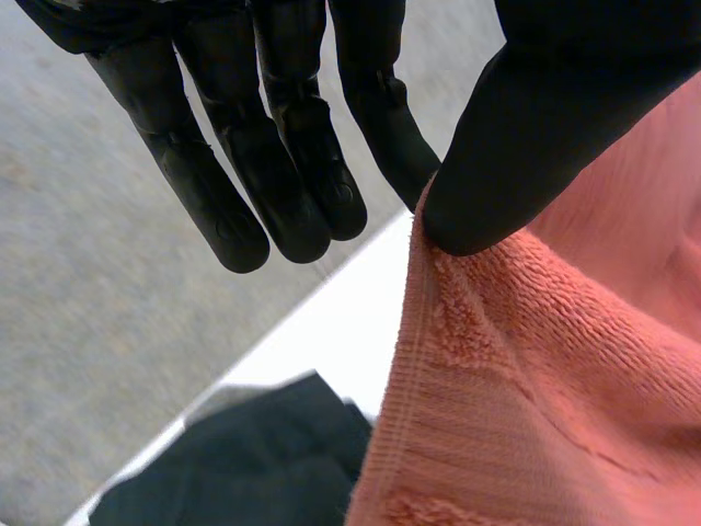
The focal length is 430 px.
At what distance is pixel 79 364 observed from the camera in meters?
0.60

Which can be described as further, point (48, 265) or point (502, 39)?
point (502, 39)

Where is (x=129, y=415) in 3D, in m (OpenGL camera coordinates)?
(-0.335, -0.226, -0.645)

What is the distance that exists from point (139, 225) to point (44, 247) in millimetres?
119

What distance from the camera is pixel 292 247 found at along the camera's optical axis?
13.1 centimetres

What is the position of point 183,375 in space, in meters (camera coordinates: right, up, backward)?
(-0.268, -0.173, -0.683)

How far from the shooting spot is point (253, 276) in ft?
2.35

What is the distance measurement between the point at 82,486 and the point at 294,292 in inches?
16.63

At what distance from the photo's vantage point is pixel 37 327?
22.37 inches

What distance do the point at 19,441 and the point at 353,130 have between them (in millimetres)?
681

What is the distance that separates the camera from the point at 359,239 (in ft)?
2.60

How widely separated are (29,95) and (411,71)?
0.60 meters

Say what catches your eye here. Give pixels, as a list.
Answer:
- orange towel (526, 374)

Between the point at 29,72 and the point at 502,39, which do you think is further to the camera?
the point at 502,39

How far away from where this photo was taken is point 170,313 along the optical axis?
65.9cm

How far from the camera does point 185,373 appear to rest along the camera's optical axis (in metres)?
0.69

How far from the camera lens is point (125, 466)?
651 mm

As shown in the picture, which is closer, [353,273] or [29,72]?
[29,72]
